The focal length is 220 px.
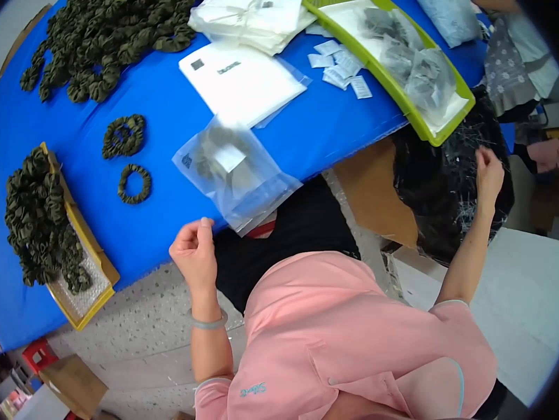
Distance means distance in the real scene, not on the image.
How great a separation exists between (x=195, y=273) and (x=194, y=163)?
0.160 metres

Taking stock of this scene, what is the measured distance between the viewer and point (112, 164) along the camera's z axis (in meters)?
0.304

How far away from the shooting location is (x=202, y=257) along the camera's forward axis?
277 millimetres

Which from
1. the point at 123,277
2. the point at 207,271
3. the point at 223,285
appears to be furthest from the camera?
the point at 223,285

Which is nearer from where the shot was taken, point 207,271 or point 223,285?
point 207,271

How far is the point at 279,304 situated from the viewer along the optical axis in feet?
1.051

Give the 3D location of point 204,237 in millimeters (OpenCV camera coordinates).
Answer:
(-103, 38, 282)

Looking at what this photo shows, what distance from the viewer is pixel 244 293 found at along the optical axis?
47.1cm

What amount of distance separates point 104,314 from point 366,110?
1908 mm

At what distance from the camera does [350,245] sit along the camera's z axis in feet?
1.663

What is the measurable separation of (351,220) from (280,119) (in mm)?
929

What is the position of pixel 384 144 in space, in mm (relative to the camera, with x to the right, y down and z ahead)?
(321, -198, 573)

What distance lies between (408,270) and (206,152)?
40.66 inches

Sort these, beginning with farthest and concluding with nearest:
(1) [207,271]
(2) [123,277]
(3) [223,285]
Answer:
1. (3) [223,285]
2. (2) [123,277]
3. (1) [207,271]

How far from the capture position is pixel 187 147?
0.299 metres

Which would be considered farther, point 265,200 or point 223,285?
point 223,285

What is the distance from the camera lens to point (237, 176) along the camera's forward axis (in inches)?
11.14

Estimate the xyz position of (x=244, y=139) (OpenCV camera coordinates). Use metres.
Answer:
(-0.050, -0.104, 0.301)

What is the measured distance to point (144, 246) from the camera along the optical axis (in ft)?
1.054

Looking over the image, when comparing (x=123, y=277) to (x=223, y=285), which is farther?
(x=223, y=285)

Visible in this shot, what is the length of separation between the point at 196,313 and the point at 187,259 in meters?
0.091

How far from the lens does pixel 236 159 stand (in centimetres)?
28.8

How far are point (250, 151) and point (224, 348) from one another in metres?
0.340
